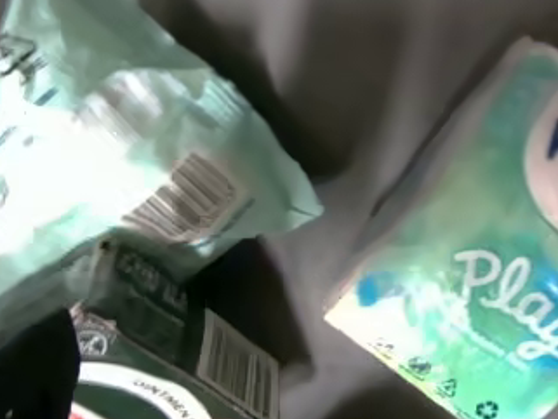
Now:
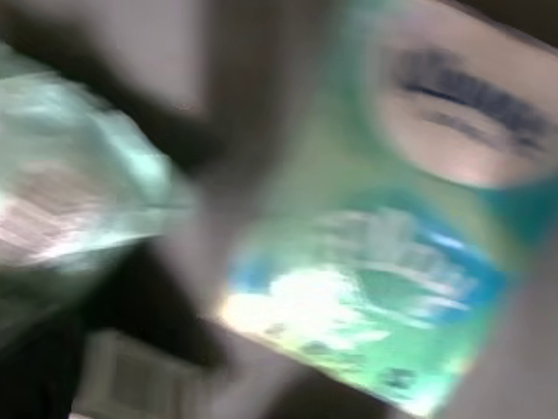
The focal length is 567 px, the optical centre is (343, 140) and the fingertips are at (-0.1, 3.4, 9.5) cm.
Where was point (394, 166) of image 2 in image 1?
[529, 218]
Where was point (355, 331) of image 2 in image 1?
[458, 359]
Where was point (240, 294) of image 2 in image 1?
[354, 304]
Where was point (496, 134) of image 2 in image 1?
out of view
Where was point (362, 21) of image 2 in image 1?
[531, 86]
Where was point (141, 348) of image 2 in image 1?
[236, 333]
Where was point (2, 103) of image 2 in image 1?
[172, 91]
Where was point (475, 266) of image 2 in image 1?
out of view
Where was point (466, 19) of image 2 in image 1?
out of view
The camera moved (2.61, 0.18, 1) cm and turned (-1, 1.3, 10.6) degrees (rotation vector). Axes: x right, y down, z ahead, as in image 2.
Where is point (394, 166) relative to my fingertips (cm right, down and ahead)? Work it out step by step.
Match in image 1: (529, 218)
Lens distortion: small
Without the rotation = (529, 218) rotated by (1, -1.3, -10.6) degrees = (525, 173)
Shift in x = 525 − 394 = 131 px
Pixels from centre = 525 − 343 = 182 px
Depth = (focal length × move right − pixels from centre × move ahead) ÷ shift = (567 × 2.61 − 182 × 1) ÷ 131 = (1479.87 − 182) ÷ 131 = 1297.87 ÷ 131 = 9.9 cm
Right of the camera = (x − centre x) × depth ÷ focal length = (394 − 343) × 9.9 ÷ 567 = 0.9 cm
Down from the camera = (y − centre y) × depth ÷ focal length = (166 − 140) × 9.9 ÷ 567 = 0.5 cm
From the fingertips = (right, down, depth) − fingertips = (0.9, 0.5, 9.9) − (-0.1, 3.4, 9.5) = (1.0, -2.9, 0.4) cm
Is that point where the fingertips would close? no
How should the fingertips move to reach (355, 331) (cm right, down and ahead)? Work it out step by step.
Match in image 1: (458, 359)
Lens distortion: small
Without the rotation = (458, 359) rotated by (1, -1.3, -10.6) degrees = (481, 323)
Shift in x = 481 − 355 = 126 px
Pixels from centre = 481 − 343 = 138 px
Depth = (focal length × move right − pixels from centre × move ahead) ÷ shift = (567 × 2.61 − 138 × 1) ÷ 126 = (1479.87 − 138) ÷ 126 = 1341.87 ÷ 126 = 10.6 cm
Right of the camera = (x − centre x) × depth ÷ focal length = (355 − 343) × 10.6 ÷ 567 = 0.2 cm
Down from the camera = (y − centre y) × depth ÷ focal length = (331 − 140) × 10.6 ÷ 567 = 3.6 cm
From the fingertips = (right, down, depth) − fingertips = (0.2, 3.6, 10.6) − (-0.1, 3.4, 9.5) = (0.3, 0.2, 1.1) cm
Is that point where the fingertips would close? maybe
